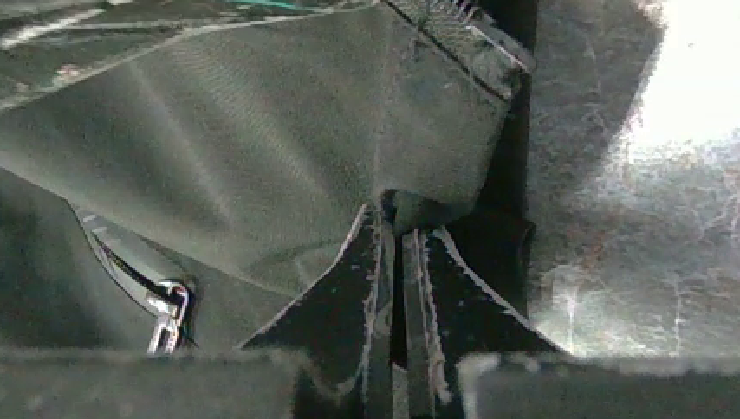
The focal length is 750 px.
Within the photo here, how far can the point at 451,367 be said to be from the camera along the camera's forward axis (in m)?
0.07

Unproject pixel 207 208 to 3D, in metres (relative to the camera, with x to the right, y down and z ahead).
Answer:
(-0.038, -0.001, 0.179)

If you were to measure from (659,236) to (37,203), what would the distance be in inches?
8.14

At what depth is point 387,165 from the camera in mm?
132

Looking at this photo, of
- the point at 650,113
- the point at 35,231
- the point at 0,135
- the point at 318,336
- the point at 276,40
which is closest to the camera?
the point at 318,336

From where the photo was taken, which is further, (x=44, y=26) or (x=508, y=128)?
(x=508, y=128)

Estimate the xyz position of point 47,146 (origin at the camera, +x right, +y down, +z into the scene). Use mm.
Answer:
(-85, -17, 202)

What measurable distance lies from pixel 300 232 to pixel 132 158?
0.178 ft

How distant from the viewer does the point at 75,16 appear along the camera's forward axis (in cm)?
9.0

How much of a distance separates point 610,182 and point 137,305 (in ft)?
0.48

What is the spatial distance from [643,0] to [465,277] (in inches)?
2.05

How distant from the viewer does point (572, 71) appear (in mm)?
124

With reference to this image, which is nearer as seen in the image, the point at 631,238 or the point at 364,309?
the point at 364,309

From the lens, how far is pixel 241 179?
0.553 feet

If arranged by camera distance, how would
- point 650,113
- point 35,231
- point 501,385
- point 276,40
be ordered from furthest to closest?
point 35,231, point 276,40, point 650,113, point 501,385

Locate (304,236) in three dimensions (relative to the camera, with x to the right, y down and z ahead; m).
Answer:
(-0.014, 0.005, 0.163)

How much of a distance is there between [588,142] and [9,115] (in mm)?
156

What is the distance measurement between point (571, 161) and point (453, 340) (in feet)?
0.19

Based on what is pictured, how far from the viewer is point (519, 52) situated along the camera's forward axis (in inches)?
4.47

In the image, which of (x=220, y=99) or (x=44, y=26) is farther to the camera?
(x=220, y=99)

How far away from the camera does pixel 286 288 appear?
0.562 feet

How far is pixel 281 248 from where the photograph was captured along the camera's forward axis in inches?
6.64

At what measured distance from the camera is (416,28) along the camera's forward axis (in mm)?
117
